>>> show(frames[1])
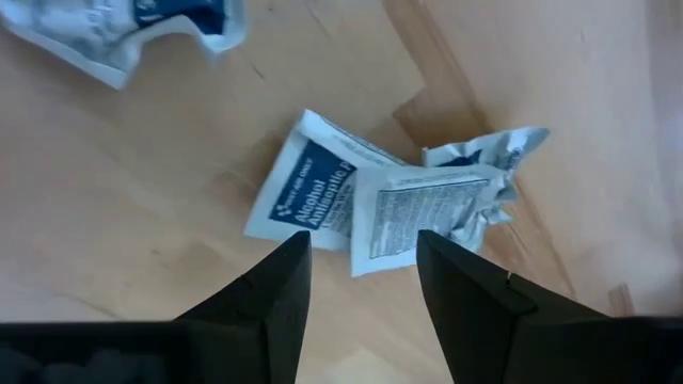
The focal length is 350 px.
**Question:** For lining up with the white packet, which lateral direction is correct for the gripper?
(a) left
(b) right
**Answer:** a

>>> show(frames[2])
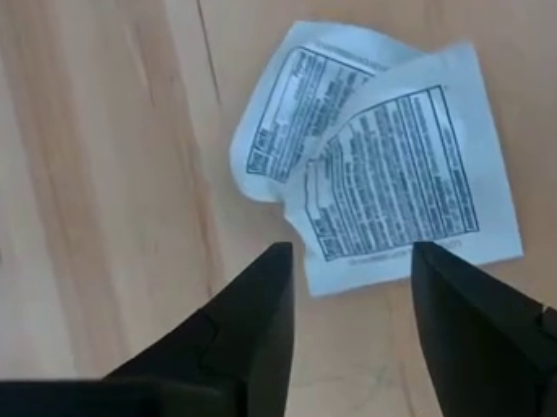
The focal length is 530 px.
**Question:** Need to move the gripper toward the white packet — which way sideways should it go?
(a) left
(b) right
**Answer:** b

